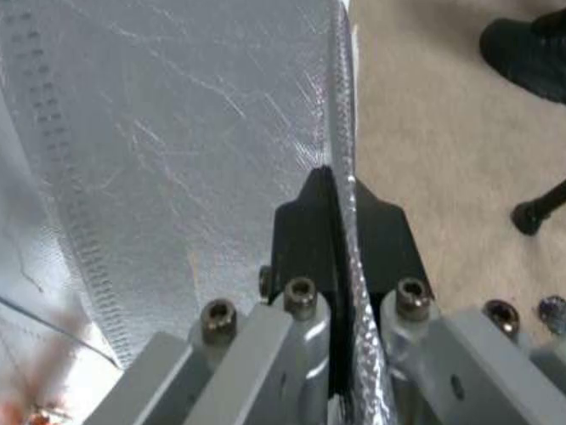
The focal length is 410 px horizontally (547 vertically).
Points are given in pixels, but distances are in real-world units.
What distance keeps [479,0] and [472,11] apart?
6.5cm

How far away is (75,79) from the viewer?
0.16m

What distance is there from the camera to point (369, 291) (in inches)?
3.92

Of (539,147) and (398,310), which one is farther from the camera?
(539,147)

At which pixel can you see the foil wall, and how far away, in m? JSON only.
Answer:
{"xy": [168, 126], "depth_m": 0.169}

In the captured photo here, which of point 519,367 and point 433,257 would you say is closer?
point 519,367

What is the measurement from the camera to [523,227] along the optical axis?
0.47 m

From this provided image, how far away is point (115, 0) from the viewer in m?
0.15

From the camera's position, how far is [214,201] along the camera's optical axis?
18.2cm

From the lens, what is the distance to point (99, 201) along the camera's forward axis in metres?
0.18

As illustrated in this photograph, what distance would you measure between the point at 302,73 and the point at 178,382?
104 millimetres

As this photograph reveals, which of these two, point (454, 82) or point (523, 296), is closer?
point (523, 296)

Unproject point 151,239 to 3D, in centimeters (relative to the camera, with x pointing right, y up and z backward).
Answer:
(-5.8, -0.9, -18.6)

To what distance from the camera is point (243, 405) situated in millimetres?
69

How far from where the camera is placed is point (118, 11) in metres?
0.15

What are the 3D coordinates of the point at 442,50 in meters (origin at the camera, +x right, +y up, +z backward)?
(0.286, 0.217, -0.718)

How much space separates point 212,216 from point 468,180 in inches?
17.07
